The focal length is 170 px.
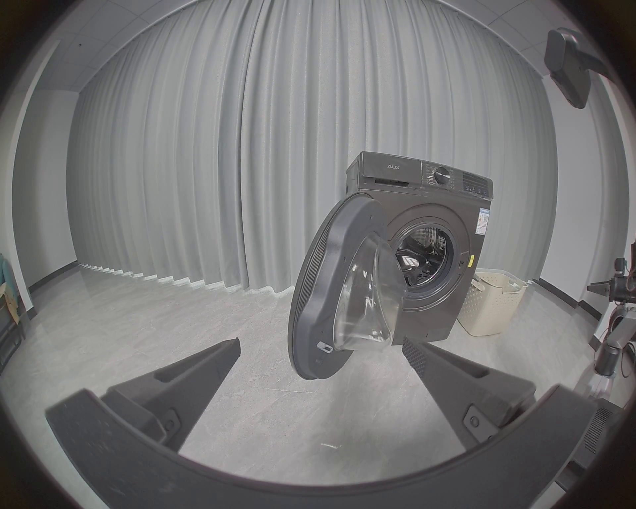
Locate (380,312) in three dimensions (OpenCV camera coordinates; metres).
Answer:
(0.117, 0.107, 0.295)

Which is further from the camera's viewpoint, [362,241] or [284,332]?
[284,332]

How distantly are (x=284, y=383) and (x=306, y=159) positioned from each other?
1141mm

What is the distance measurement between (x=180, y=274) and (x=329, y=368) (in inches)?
60.03

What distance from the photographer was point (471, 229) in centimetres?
54.5

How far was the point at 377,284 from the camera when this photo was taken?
1.010 ft

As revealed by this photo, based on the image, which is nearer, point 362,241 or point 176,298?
point 362,241

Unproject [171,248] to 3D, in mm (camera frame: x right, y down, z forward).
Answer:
(-1182, -48, 1147)

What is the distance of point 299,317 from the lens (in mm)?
235

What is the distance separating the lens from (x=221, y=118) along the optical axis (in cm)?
82.9

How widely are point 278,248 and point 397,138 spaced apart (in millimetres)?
1047

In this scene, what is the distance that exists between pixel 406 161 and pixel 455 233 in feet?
1.123

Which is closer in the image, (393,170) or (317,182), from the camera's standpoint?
(393,170)

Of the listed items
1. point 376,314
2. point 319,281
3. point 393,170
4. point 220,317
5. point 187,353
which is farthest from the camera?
point 220,317

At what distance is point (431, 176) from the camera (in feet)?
1.619

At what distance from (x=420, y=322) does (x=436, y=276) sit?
0.755 ft

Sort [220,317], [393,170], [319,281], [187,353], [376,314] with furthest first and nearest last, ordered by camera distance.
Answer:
[220,317], [187,353], [393,170], [376,314], [319,281]

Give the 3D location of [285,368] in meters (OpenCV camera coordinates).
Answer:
(-0.136, 0.495, 0.651)

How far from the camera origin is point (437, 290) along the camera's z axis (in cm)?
64.8

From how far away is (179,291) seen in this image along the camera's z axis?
114.2 centimetres

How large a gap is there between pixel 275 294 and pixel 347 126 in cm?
122.5

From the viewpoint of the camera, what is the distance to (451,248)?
594 mm

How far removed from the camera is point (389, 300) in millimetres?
326
